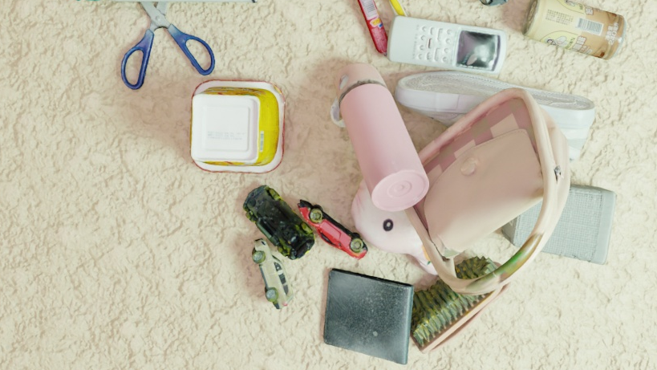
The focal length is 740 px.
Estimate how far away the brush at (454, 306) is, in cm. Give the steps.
Opposite edges: (410, 323), (498, 264)
Physical size across the view ≈ 13.3 cm
Apparent size = √((498 - 410)² + (323 - 264)²) = 106 px
Depth = focal length × physical size / apparent size = 740 × 13.3 / 106 = 92.8 cm
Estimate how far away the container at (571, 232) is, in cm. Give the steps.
Opposite edges: (503, 226), (608, 247)
Physical size across the view ≈ 13.3 cm
Apparent size = √((608 - 503)² + (247 - 226)²) = 107 px
Depth = focal length × physical size / apparent size = 740 × 13.3 / 107 = 92.0 cm
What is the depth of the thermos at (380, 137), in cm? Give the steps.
Opposite edges: (344, 68), (411, 207)
Physical size across the view ≈ 17.9 cm
Apparent size = √((411 - 344)² + (207 - 68)²) = 154 px
Depth = focal length × physical size / apparent size = 740 × 17.9 / 154 = 86.0 cm
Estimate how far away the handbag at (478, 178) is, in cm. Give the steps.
Opposite edges: (424, 253), (566, 138)
Physical size across the view ≈ 19.1 cm
Apparent size = √((566 - 424)² + (253 - 138)²) = 183 px
Depth = focal length × physical size / apparent size = 740 × 19.1 / 183 = 77.2 cm
